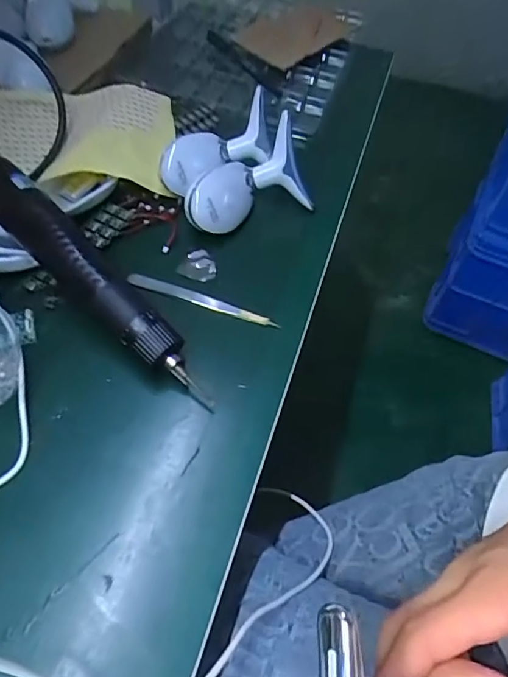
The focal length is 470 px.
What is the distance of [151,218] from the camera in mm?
411

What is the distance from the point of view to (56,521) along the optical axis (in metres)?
0.277

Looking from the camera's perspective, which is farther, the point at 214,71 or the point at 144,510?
the point at 214,71

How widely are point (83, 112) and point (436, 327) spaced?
109.4cm

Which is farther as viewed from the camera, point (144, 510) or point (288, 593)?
point (288, 593)

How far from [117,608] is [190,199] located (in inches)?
11.41

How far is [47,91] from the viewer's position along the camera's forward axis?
1.415 ft

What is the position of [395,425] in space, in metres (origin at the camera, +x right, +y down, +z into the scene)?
(0.410, 0.253, 1.361)

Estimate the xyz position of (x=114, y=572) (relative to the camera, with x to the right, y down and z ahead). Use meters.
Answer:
(-0.078, 0.132, 0.265)

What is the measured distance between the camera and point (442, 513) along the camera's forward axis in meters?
0.402

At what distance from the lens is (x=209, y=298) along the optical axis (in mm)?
370

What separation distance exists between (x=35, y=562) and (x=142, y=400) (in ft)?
0.370

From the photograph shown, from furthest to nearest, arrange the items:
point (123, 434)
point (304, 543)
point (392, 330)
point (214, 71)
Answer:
point (392, 330) > point (214, 71) > point (304, 543) > point (123, 434)

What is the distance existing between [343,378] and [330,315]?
0.188 m

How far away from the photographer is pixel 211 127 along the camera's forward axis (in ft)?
1.633

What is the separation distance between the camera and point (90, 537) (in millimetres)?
274

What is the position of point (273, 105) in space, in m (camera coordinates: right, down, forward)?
(0.021, -0.258, 0.520)

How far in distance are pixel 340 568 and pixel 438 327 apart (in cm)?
101.0

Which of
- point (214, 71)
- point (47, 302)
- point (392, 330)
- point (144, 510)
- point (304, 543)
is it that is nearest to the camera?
point (144, 510)

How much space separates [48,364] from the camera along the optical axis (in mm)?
330

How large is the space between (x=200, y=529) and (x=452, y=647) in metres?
0.142

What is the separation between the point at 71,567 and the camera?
264mm

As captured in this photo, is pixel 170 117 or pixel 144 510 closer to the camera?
pixel 144 510
